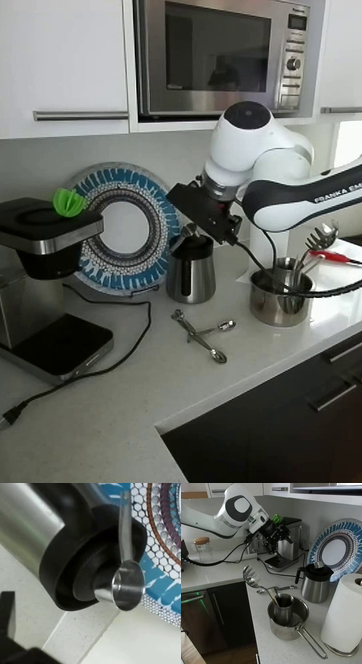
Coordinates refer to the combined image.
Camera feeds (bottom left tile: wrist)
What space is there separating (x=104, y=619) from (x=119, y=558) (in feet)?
1.224

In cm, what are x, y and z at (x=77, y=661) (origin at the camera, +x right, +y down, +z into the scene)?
(-3.2, 20.7, 74.1)

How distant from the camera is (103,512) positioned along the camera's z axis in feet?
1.061

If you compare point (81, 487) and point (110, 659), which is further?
point (110, 659)

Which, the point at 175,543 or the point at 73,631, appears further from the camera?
the point at 73,631

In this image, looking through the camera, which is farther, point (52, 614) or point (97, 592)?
point (52, 614)

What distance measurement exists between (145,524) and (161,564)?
0.212 ft

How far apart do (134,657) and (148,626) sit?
76 millimetres

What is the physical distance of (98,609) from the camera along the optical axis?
2.266ft

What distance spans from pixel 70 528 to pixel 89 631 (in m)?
0.451

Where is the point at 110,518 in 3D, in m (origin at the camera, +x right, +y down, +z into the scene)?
(0.019, -0.055, 0.317)

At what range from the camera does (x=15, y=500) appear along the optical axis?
34.6 centimetres

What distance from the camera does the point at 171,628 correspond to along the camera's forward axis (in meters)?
0.615

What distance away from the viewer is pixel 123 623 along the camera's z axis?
0.673 meters

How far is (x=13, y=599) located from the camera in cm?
14.1

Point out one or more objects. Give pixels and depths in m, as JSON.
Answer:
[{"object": "kettle", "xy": [25, 515], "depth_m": 0.339}]

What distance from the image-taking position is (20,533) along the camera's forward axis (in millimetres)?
346

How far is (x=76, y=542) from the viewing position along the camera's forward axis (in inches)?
11.87
